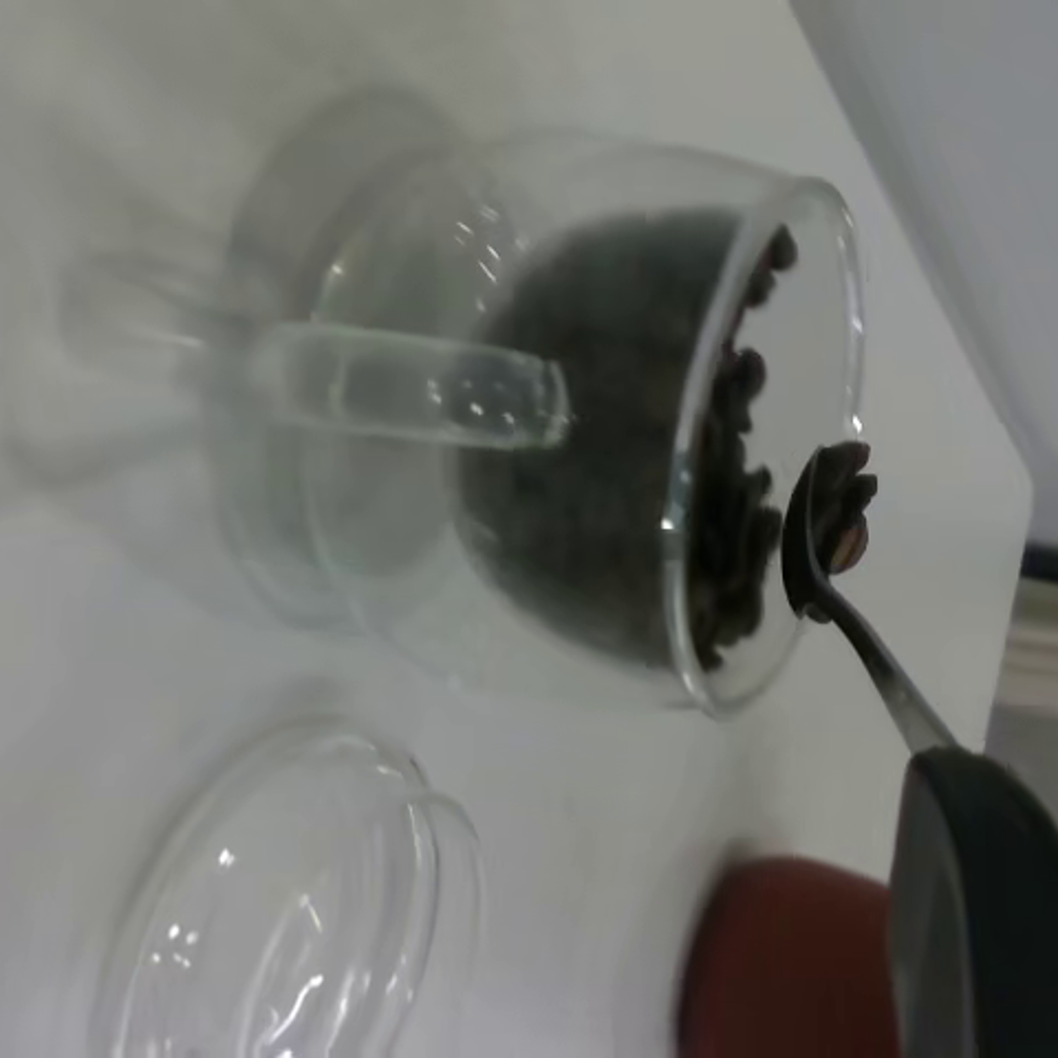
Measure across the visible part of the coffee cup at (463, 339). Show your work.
Physical size ~ 10.8 cm
Edge pixels: (410, 656), (497, 139)
Size in pixels = sqrt((497 - 410)**2 + (656 - 139)**2) = 524 px
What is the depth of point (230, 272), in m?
0.21
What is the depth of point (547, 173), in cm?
29.4
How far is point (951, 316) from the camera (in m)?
0.66
